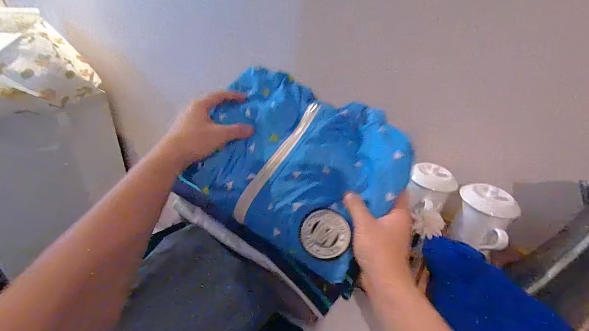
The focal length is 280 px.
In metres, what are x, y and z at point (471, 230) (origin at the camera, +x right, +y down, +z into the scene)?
(0.279, 0.103, 0.437)

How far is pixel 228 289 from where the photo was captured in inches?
14.00

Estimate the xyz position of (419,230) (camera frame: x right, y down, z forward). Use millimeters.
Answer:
(170, 88, 377)

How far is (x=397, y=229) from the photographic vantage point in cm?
29.7

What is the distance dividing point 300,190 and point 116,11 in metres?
1.38

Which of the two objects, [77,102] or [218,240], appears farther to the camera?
[77,102]

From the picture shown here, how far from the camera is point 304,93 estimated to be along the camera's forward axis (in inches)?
15.69

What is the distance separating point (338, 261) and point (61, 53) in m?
1.30

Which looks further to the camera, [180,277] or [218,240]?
[218,240]

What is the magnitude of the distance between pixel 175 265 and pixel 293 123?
236mm

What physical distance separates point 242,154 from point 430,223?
10.63 inches

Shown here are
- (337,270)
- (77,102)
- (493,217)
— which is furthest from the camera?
(77,102)

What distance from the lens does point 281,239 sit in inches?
12.92

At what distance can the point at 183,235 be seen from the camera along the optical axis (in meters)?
0.40

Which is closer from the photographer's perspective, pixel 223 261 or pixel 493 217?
pixel 223 261

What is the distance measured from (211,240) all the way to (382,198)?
9.71 inches

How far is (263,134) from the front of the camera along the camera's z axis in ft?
1.23

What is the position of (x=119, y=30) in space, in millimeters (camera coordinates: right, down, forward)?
(-750, -580, 1189)

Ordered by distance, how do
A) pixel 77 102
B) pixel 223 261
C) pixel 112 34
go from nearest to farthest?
pixel 223 261, pixel 77 102, pixel 112 34

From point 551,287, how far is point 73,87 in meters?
1.37

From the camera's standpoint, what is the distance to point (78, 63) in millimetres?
1141

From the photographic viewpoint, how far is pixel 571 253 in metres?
0.35

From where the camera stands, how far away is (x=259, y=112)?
37.9 cm
